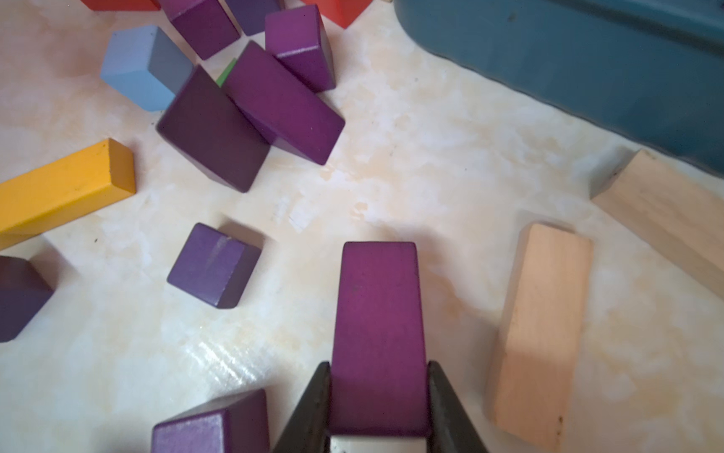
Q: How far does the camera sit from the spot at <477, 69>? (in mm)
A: 147 mm.
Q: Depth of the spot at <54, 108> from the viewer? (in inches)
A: 7.9 in.
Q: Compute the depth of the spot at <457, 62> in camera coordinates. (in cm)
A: 15.1 cm.
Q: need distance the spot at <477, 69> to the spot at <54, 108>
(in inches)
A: 10.9 in.
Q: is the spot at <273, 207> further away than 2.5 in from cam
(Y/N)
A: Y.
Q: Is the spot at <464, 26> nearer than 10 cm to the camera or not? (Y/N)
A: N.
